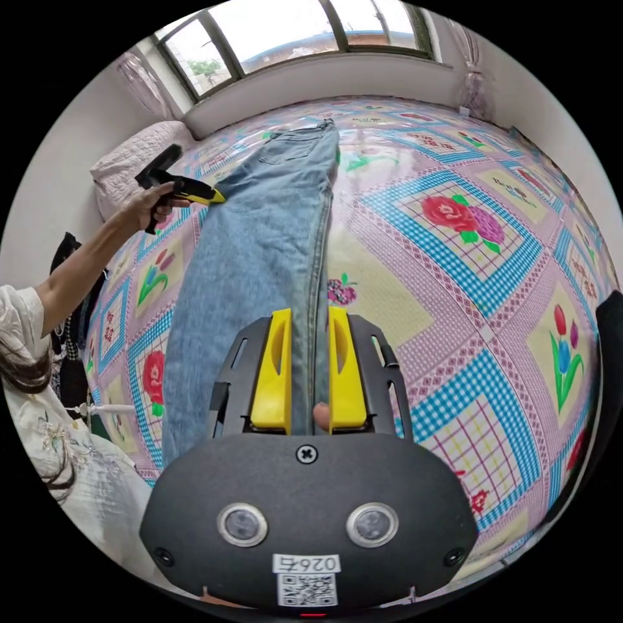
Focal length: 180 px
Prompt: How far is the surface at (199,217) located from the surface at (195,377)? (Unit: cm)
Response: Straight line: 34.5 cm.

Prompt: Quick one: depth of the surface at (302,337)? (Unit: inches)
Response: The depth is 6.4 in.

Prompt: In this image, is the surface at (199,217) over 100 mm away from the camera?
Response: Yep

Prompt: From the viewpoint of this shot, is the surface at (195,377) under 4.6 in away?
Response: Nope

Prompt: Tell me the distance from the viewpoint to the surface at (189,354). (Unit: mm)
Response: I'd say 186 mm.

